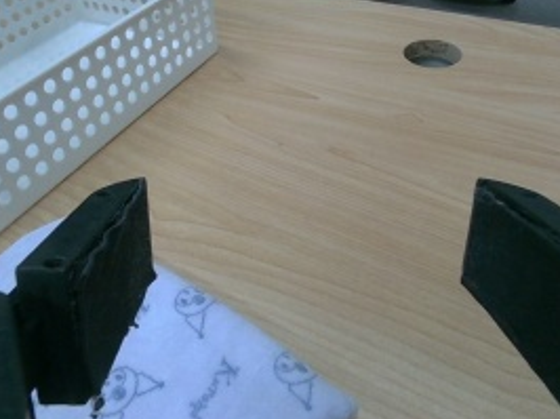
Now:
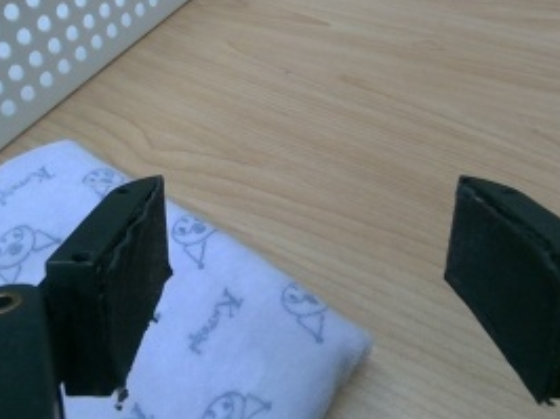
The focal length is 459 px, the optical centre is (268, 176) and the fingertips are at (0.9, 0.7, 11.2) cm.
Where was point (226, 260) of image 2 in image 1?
[224, 329]
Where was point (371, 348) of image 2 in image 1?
[357, 413]
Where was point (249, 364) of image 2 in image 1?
out of view
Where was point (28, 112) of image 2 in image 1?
[41, 185]
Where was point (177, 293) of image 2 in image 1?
[179, 363]
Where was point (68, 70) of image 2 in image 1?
[78, 145]
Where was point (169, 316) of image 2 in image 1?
[172, 385]
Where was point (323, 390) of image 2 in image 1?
out of view
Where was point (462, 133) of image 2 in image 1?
[440, 203]
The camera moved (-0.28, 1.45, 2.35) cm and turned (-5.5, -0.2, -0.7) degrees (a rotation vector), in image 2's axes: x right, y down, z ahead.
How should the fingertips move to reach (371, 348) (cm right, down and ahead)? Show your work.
Same point in image 1: (357, 413)
Lens distortion: small
Corrected for the turn = (357, 413) rotated by (5.5, 0.2, 0.7) degrees = (352, 361)
Disparity in x = 352 − 371 = -19 px
Pixels from centre = 352 − 268 = 84 px
Depth = (focal length × move right − pixels from centre × move ahead) / disparity = (459 × (-0.28) − 84 × 2.35) / (-19) = (-128.52 − 197.4) / (-19) = -325.92 / (-19) = 17.2 cm
Right of the camera = (x − centre x) × depth / focal length = (371 − 268) × 17.2 / 459 = 3.9 cm
Down from the camera = (y − centre y) × depth / focal length = (348 − 176) × 17.2 / 459 = 6.4 cm
Offset = (right, down, depth) − fingertips = (3.9, 6.4, 17.2) − (0.9, 0.7, 11.2) = (3.0, 5.7, 6.0) cm
Between the fingers? no
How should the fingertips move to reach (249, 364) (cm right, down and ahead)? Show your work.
Same point in image 1: out of view, so can't triangulate
Depth by eye ≈ 15.8 cm
Right of the camera = (x − centre x) × depth / focal length = (249 − 268) × 15.8 / 459 = -0.7 cm
Down from the camera = (y − centre y) × depth / focal length = (364 − 176) × 15.8 / 459 = 6.5 cm
Offset = (right, down, depth) − fingertips = (-0.7, 6.5, 15.8) − (0.9, 0.7, 11.2) = (-1.6, 5.8, 4.6) cm
Between the fingers? no
